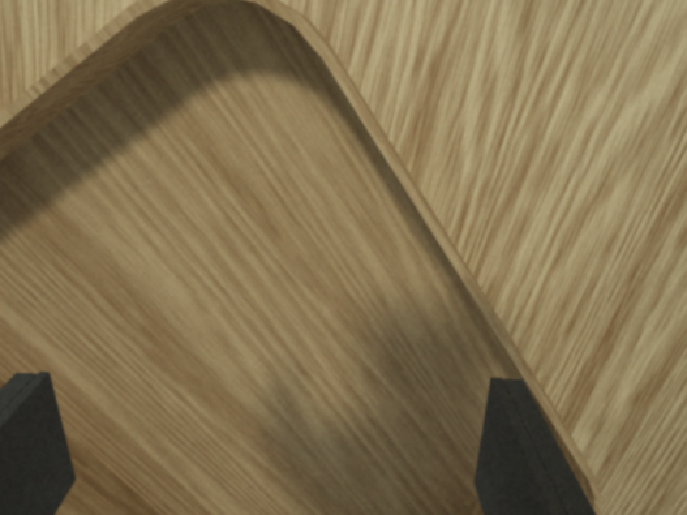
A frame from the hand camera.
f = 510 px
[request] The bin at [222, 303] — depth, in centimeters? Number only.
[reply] 25
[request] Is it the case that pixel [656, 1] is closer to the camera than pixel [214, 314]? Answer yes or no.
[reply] Yes
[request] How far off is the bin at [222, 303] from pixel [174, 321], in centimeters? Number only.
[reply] 3
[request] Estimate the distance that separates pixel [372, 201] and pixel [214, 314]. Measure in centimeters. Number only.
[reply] 10
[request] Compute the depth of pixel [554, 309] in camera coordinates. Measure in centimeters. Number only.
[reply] 26
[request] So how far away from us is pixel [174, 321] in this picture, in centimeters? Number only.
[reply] 25
